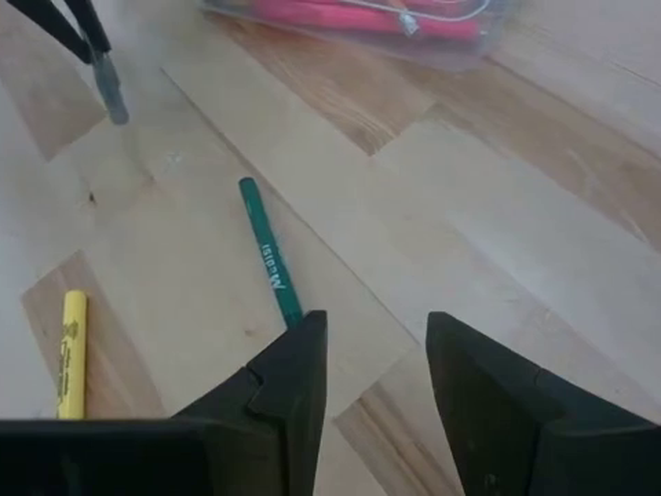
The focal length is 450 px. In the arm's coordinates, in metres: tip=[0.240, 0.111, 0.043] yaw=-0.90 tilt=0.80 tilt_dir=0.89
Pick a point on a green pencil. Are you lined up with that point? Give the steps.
Green pencil: pixel (269, 255)
Going straight down, the gripper lands at: (404, 371)
Offset right in the image ≈ -0.056 m
Offset up in the image ≈ 0.051 m
Image right, in the arm's axes = (cos(yaw), sin(yaw)) = (cos(-0.90), sin(-0.90)) = (0.622, -0.783)
Image up, in the arm's axes = (-sin(yaw), cos(yaw)) = (0.783, 0.622)
Move = offset right × image right + offset up × image up = -0.056 × (0.622, -0.783) + 0.051 × (0.783, 0.622) = (0.005, 0.076) m
New position = tip + move = (0.240, 0.111) + (0.005, 0.076) = (0.245, 0.187) m
Distance to move = √(0.005² + 0.076²) = 0.076 m
Lined up (within 0.02 m)? 0.076 ≥ 0.02, so no
